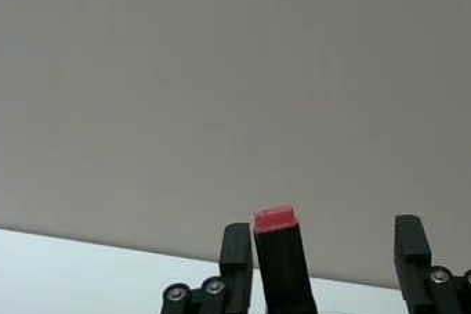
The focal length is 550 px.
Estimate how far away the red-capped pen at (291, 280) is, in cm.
15.5
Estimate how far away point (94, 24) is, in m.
0.320
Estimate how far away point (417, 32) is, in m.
0.278
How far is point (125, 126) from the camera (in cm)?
34.2
